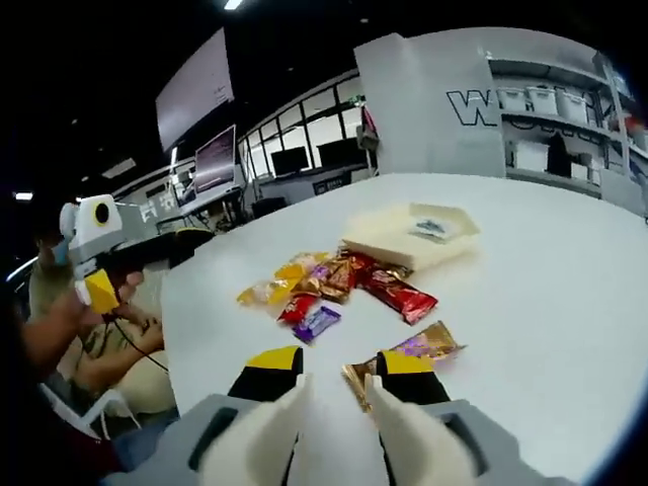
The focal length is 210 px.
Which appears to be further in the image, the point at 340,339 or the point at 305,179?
the point at 305,179

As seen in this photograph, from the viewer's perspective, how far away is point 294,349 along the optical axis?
0.101 meters

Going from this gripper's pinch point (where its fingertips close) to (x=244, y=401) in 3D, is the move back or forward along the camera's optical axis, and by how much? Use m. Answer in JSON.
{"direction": "back", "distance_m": 0.074}

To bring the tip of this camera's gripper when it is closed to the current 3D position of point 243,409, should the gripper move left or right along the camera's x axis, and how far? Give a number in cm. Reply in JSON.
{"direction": "left", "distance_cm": 4.0}

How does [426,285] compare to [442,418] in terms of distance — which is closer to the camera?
[442,418]

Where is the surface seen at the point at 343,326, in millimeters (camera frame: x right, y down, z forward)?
(7, 68, 196)

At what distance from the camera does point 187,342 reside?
19.7 centimetres

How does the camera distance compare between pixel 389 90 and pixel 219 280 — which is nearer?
pixel 219 280

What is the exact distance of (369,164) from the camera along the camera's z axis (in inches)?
103.60

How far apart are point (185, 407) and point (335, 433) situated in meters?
0.136

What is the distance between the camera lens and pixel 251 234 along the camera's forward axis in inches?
21.60

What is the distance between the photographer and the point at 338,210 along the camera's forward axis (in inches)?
23.19

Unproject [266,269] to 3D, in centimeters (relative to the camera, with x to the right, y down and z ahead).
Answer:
(-11.4, 2.5, 33.6)

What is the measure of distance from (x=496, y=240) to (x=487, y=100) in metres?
2.580

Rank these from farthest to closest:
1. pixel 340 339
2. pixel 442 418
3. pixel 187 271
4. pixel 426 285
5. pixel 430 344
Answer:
1. pixel 187 271
2. pixel 426 285
3. pixel 340 339
4. pixel 430 344
5. pixel 442 418

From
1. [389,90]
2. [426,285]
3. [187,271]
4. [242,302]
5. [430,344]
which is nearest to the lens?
[430,344]

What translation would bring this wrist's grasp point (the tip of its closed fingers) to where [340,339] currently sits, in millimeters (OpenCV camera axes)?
(-8, 21, 54)

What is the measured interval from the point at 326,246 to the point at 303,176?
86.05 inches

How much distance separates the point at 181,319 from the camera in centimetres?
24.3

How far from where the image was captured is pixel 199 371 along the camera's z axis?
159 mm

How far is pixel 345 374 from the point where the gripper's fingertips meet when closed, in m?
0.040

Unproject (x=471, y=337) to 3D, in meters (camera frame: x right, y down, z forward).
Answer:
(0.114, 0.071, 0.146)

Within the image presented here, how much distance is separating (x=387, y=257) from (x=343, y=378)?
155mm

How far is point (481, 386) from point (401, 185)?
30.59 inches

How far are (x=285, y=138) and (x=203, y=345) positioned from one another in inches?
202.10

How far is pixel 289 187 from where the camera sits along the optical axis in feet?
8.111

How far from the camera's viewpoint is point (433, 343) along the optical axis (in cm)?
14.5
